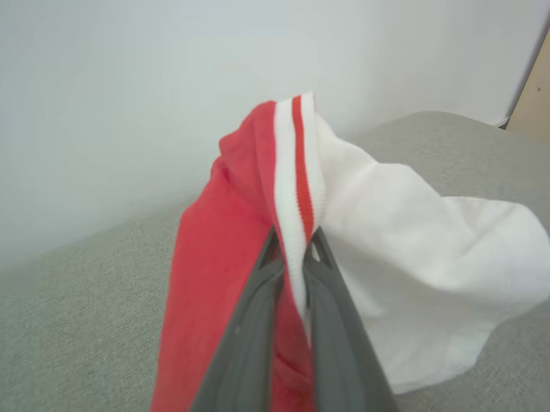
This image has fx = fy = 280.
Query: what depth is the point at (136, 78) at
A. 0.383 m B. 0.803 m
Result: A.
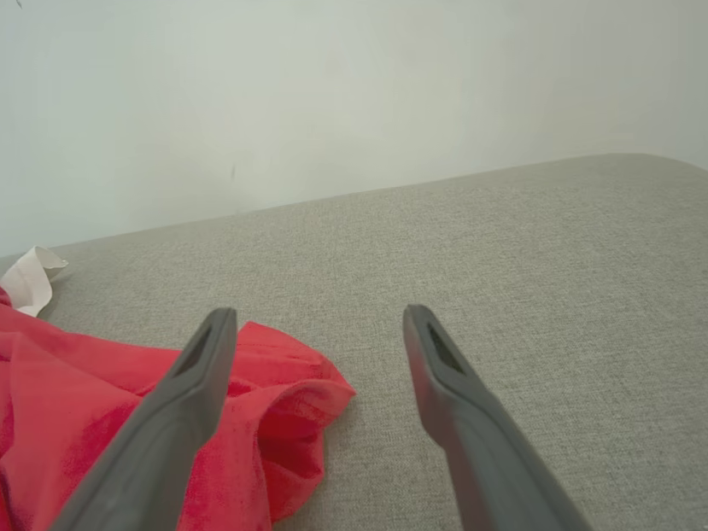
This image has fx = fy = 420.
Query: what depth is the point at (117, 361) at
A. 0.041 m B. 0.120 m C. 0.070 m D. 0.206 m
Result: D.
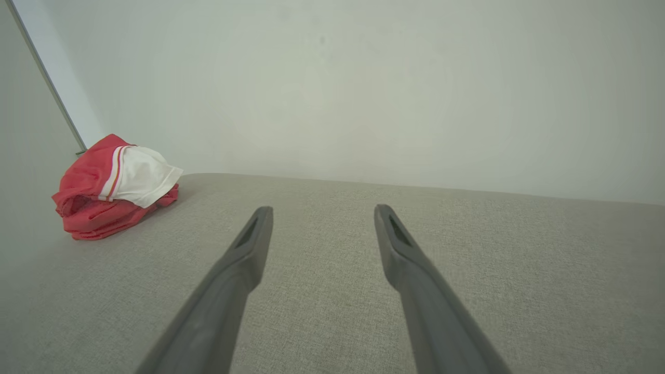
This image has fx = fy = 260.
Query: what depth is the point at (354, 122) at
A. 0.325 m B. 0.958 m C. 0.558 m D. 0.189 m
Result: C.
